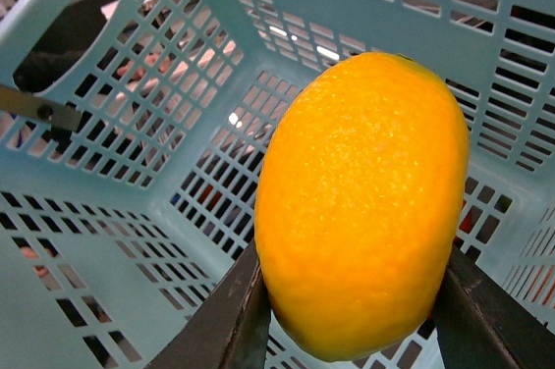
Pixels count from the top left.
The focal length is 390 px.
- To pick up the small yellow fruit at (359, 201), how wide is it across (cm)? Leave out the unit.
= 4.2
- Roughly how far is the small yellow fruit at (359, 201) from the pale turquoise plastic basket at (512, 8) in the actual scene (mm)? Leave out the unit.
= 163
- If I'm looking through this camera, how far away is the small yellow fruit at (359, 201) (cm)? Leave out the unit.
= 7.2
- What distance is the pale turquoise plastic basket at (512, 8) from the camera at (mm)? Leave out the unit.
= 185
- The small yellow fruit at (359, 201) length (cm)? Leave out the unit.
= 6.9
